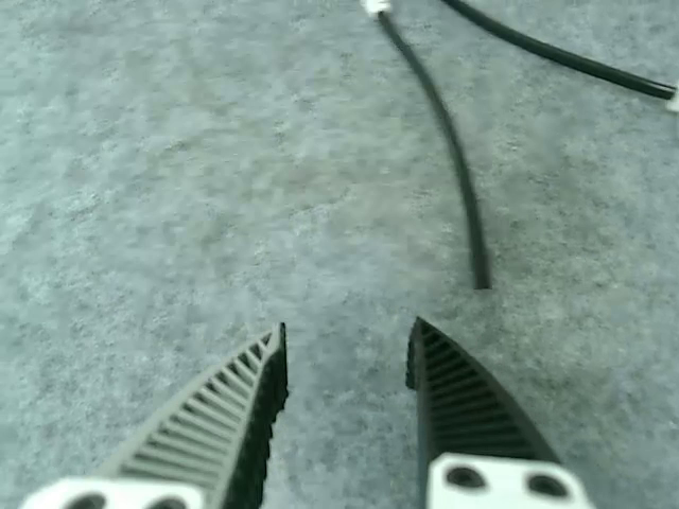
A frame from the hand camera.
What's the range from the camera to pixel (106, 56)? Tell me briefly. The camera is separated from pixel (106, 56) by 0.214 meters.
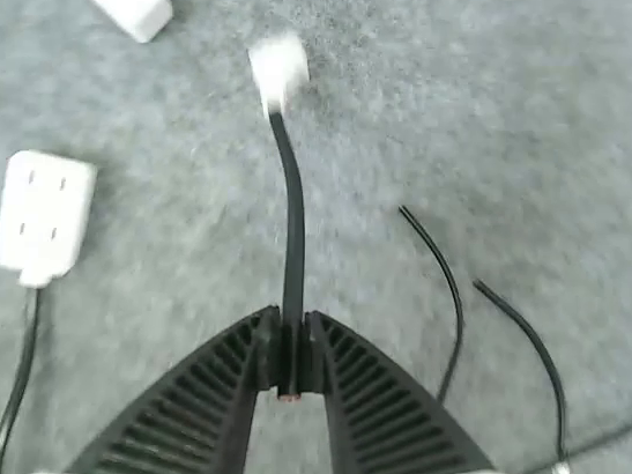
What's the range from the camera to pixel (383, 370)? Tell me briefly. The camera is separated from pixel (383, 370) by 0.107 meters.
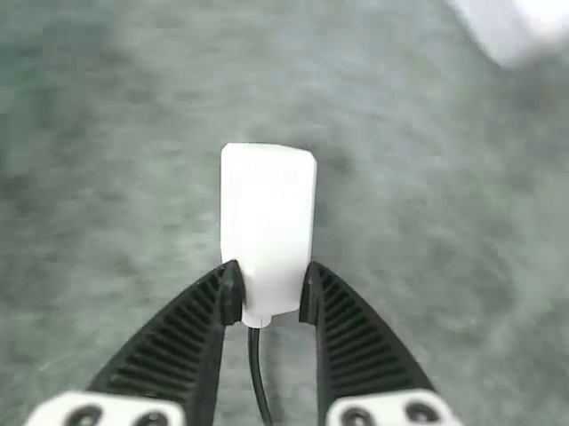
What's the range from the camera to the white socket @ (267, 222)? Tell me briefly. The camera is separated from the white socket @ (267, 222) by 0.115 meters.
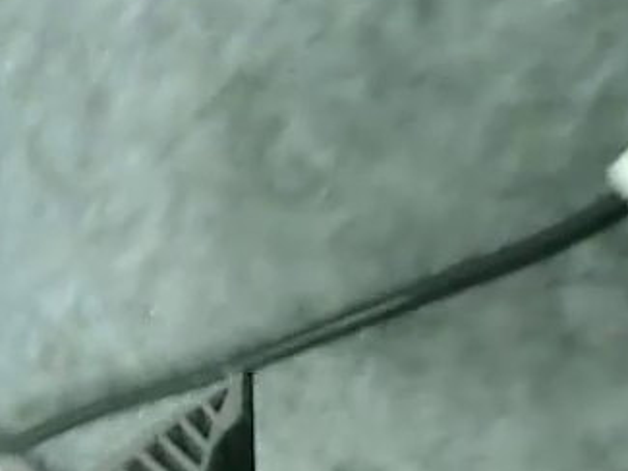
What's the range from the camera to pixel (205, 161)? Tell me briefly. The camera is separated from pixel (205, 161) by 0.159 meters.
